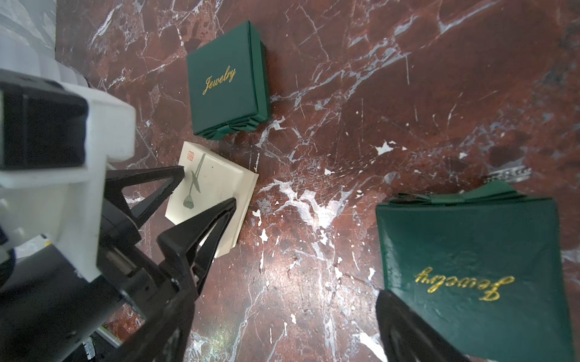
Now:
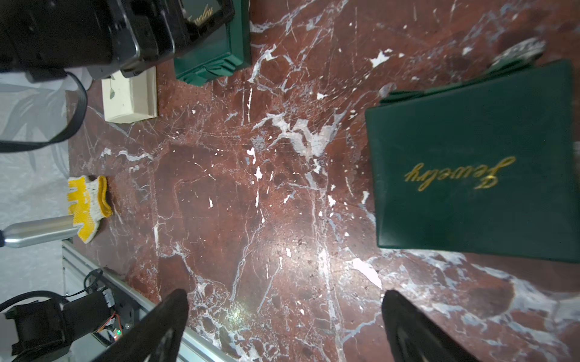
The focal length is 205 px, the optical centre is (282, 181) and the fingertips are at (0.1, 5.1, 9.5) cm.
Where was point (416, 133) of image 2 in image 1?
[425, 239]
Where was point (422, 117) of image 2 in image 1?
[430, 225]
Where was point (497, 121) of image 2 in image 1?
[498, 242]
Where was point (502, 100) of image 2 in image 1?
[501, 225]
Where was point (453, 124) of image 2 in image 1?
[458, 237]
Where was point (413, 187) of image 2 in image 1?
[423, 287]
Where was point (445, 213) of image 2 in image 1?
[453, 317]
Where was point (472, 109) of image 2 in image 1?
[475, 228]
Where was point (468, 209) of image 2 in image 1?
[474, 317]
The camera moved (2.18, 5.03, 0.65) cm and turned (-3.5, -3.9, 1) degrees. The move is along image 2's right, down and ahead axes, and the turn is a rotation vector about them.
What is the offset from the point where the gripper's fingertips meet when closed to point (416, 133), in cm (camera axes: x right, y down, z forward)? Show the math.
In image 1: (425, 239)
Lens distortion: small
Without the rotation = (425, 239) rotated by (3.5, 3.9, -1) degrees = (445, 226)
Shift in y = 226 - 133 = 93 px
Pixels from centre = 226 - 181 = 45 px
Depth = (focal length * move down - pixels from centre * move ahead) / shift = (205 * 5.03 - 45 * 0.65) / 93 = (1031.15 - 29.25) / 93 = 1001.9 / 93 = 10.8 cm
Right of the camera = (x - centre x) * depth / focal length = (416 - 282) * 10.8 / 205 = 7.1 cm
Down from the camera = (y - centre y) * depth / focal length = (133 - 181) * 10.8 / 205 = -2.5 cm
Offset = (right, down, depth) - fingertips = (7.1, -2.5, 10.8) - (0.1, 5.1, 9.5) = (7.0, -7.6, 1.3) cm
If I closed now, would that point be between the fingertips? no
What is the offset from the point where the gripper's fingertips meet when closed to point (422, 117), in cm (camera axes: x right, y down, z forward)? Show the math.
In image 1: (430, 225)
Lens distortion: small
Without the rotation = (430, 225) rotated by (3.5, 3.9, -1) degrees = (451, 211)
Shift in y = 211 - 117 = 94 px
Pixels from centre = 211 - 181 = 30 px
Depth = (focal length * move down - pixels from centre * move ahead) / shift = (205 * 5.03 - 30 * 0.65) / 94 = (1031.15 - 19.5) / 94 = 1011.65 / 94 = 10.8 cm
Right of the camera = (x - centre x) * depth / focal length = (422 - 282) * 10.8 / 205 = 7.4 cm
Down from the camera = (y - centre y) * depth / focal length = (117 - 181) * 10.8 / 205 = -3.4 cm
Offset = (right, down, depth) - fingertips = (7.4, -3.4, 10.8) - (0.1, 5.1, 9.5) = (7.3, -8.5, 1.3) cm
If I closed now, would that point be between the fingertips? no
